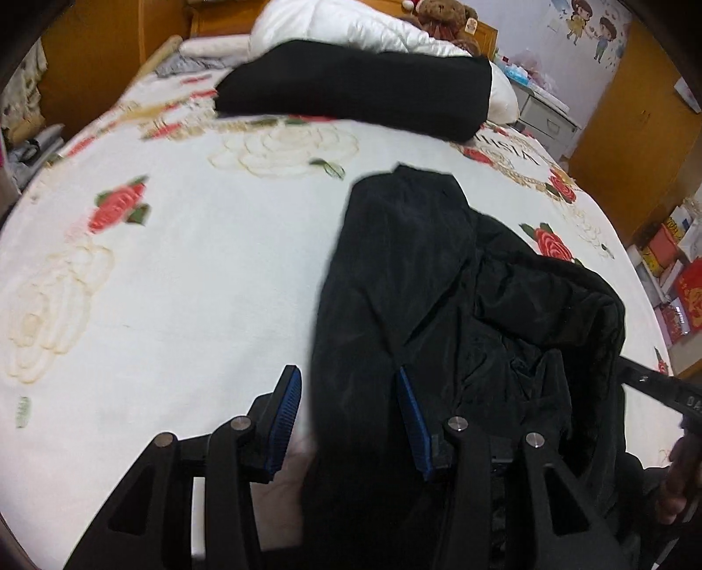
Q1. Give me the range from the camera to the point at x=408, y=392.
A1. ~0.093 m.

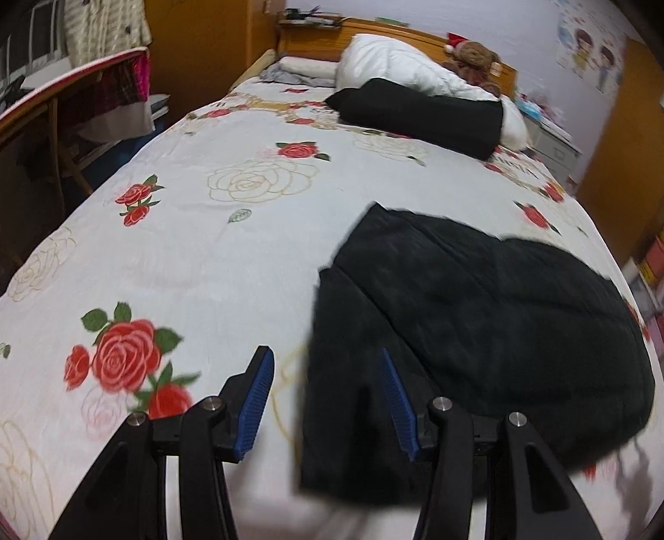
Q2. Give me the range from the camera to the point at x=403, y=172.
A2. ~0.507 m.

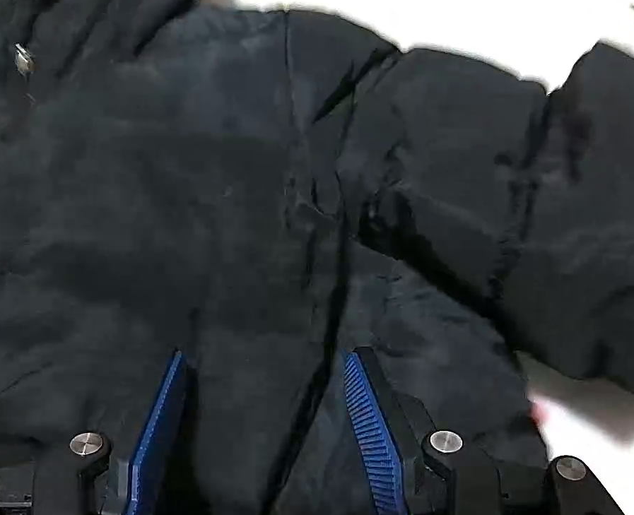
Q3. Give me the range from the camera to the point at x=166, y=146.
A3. ~0.174 m.

